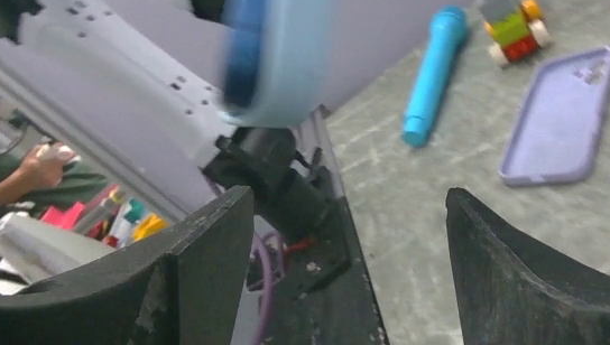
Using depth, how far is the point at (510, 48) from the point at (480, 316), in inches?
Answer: My estimate is 18.0 inches.
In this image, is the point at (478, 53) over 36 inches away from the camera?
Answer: Nope
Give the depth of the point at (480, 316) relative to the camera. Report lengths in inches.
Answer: It's roughly 3.9 inches from the lens.
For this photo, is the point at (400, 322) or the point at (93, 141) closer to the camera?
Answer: Going with the point at (400, 322).
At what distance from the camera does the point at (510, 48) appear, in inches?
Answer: The depth is 19.2 inches.
